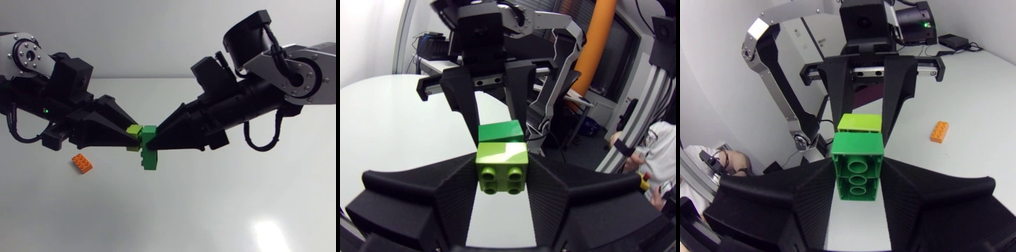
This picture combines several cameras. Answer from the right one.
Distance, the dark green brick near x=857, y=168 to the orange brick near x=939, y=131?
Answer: roughly 360 mm
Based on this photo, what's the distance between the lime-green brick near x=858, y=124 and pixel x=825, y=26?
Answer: roughly 2785 mm
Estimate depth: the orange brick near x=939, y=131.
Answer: roughly 381 mm
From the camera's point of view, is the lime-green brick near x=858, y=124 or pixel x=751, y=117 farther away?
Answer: pixel x=751, y=117
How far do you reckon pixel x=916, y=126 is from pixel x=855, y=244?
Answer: roughly 378 mm
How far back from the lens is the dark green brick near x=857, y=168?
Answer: roughly 112 mm
